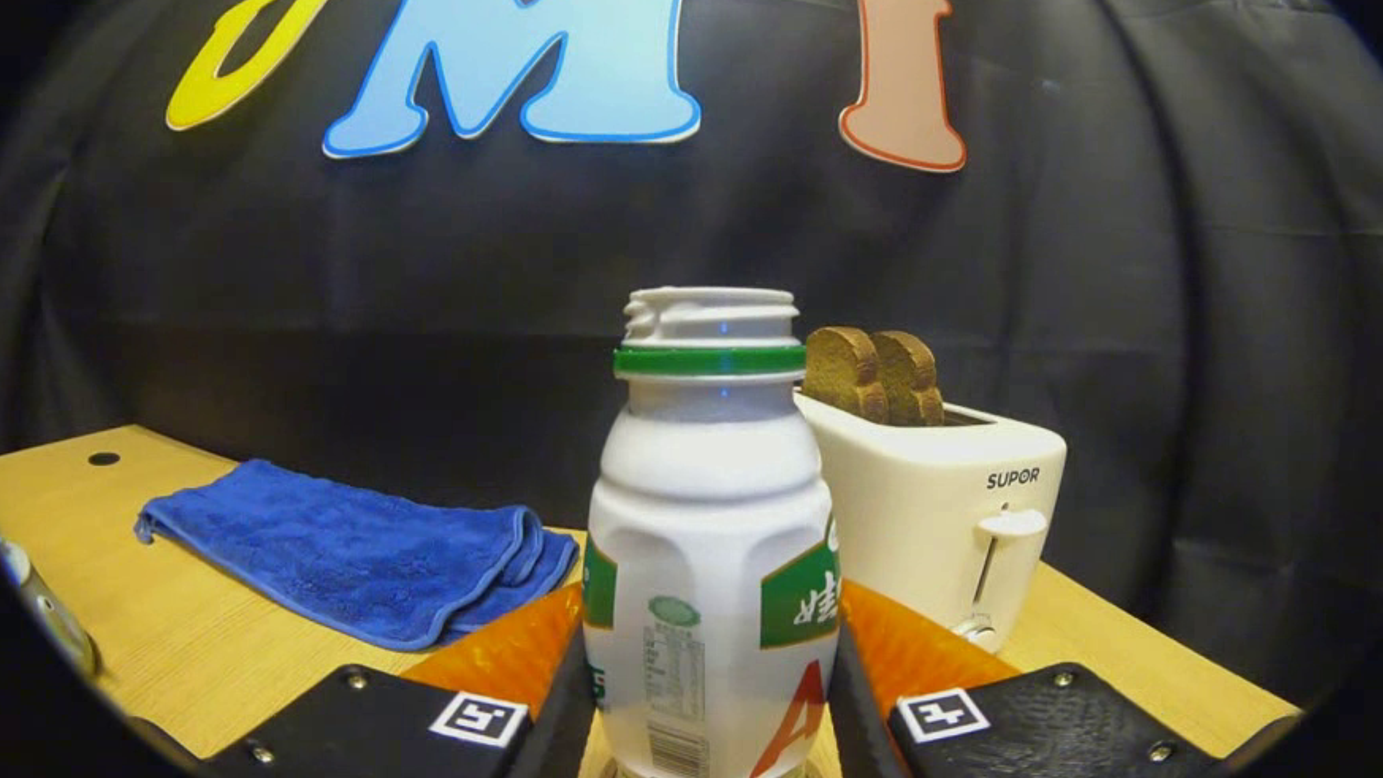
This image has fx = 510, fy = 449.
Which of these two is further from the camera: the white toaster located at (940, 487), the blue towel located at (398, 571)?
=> The blue towel
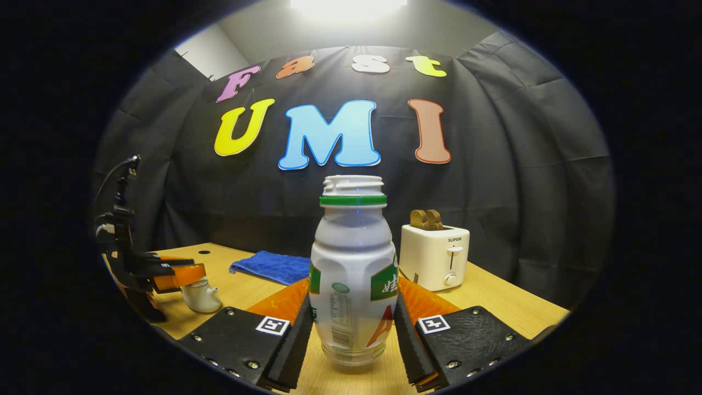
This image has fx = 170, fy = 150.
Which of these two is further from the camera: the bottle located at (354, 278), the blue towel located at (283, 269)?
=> The blue towel
